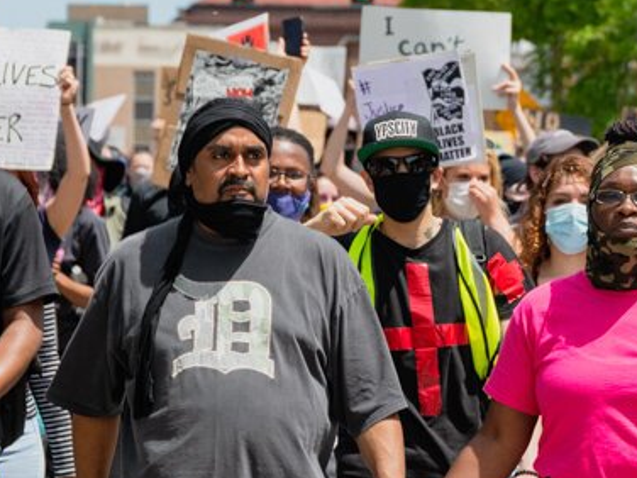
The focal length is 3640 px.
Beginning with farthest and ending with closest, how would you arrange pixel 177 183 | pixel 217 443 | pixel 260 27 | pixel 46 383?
pixel 260 27, pixel 46 383, pixel 177 183, pixel 217 443

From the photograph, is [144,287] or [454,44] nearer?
[144,287]

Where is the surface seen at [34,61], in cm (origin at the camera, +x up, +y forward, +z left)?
(77, 1578, 123)

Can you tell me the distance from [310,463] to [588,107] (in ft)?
107

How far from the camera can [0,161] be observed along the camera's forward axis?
47.7 feet

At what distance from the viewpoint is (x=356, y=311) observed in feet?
29.1

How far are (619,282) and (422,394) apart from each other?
1.59 meters

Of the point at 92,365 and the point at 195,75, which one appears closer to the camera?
the point at 92,365

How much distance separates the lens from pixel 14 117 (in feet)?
49.4

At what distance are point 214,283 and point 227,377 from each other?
286 millimetres

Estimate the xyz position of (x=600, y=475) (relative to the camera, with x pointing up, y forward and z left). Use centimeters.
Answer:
(-57, 873, -68)

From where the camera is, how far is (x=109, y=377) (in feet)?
29.0

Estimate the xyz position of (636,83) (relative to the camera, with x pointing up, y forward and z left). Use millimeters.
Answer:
(1722, 40442, -3529)

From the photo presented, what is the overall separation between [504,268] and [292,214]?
5.07 feet

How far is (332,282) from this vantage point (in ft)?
28.9

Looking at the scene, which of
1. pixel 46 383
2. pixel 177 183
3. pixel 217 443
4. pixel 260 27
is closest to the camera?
pixel 217 443

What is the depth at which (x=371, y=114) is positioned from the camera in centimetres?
1562

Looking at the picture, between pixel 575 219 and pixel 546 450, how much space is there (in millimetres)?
3479

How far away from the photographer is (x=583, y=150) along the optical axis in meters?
15.2

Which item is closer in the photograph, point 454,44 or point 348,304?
point 348,304

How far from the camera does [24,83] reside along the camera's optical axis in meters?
15.5

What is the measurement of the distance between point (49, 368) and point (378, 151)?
4382mm

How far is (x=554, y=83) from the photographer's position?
43.2 metres
